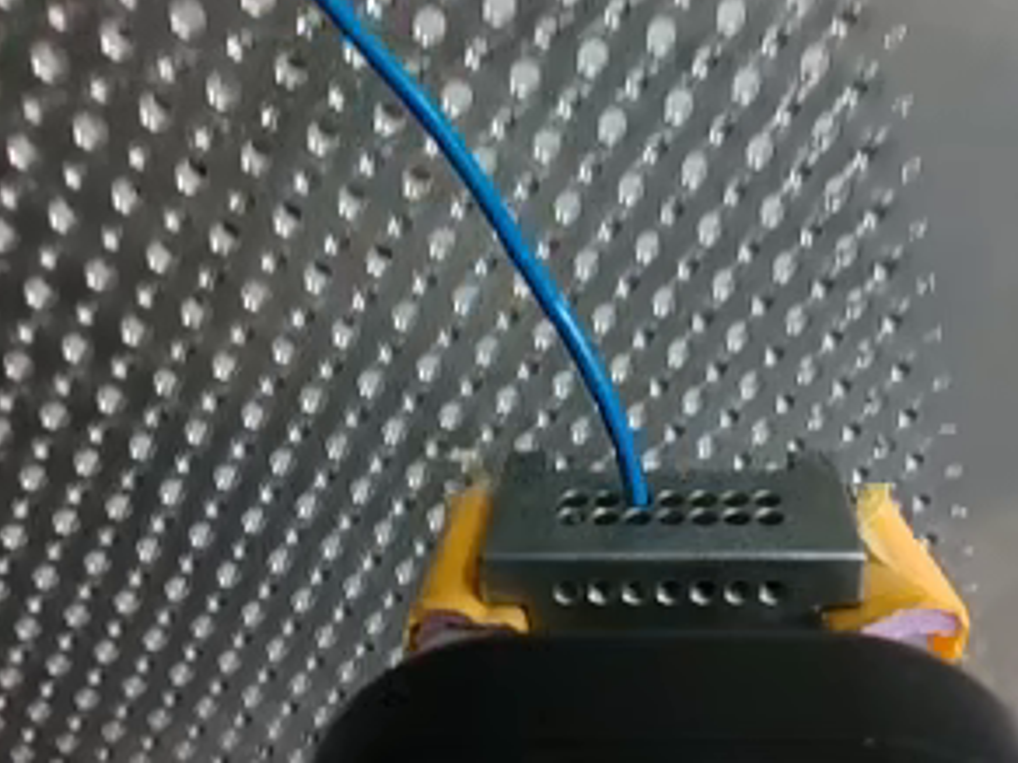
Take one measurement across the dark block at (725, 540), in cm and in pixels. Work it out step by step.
Actual size ≈ 4.1 cm
Opposite edges: (481, 540), (858, 540)
Size in the image = 858 - 481 = 377 px
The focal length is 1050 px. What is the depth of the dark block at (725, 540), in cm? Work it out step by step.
Distance = focal length × actual size / size in the image = 1050 × 4.1 / 377 = 11.4 cm
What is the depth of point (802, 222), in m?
0.326
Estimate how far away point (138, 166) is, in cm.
30.2
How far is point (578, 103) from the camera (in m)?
0.301
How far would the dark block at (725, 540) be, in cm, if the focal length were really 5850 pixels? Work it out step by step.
Distance = focal length × actual size / size in the image = 5850 × 4.1 / 377 = 63.6 cm
